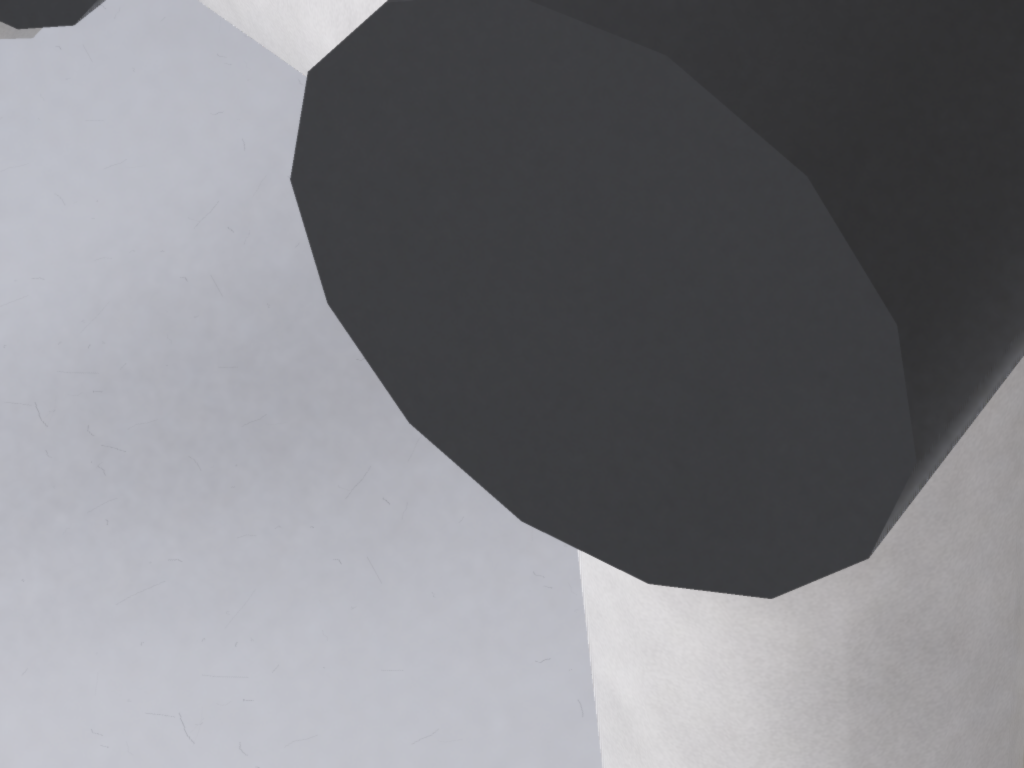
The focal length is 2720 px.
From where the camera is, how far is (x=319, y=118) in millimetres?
388

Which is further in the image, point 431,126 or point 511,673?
point 511,673

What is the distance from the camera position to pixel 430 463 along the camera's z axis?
98.5cm

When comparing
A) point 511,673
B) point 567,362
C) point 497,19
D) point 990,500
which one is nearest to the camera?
point 497,19

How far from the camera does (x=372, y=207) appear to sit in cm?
39.3

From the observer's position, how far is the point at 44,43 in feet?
3.819

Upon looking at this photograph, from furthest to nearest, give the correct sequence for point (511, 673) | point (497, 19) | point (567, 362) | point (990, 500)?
point (511, 673) > point (990, 500) > point (567, 362) > point (497, 19)

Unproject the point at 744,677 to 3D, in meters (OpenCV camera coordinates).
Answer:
(0.038, 0.048, 0.444)

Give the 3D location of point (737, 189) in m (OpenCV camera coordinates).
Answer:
(0.029, -0.025, 0.347)

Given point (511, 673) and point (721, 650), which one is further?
point (511, 673)

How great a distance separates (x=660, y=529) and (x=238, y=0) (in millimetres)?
175

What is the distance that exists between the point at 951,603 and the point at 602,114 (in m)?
0.125

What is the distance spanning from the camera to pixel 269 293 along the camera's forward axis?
1.050 meters

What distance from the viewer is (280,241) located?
3.515 feet

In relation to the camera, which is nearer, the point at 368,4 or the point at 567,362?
the point at 567,362

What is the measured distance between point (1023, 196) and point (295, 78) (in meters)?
0.799

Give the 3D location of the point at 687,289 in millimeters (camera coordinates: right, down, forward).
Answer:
(23, -13, 364)

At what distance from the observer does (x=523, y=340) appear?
39.2cm

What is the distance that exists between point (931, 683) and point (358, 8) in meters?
0.148

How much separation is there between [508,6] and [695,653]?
0.448 feet

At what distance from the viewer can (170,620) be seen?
0.935 meters

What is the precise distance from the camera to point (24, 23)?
703mm

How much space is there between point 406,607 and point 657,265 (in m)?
0.582
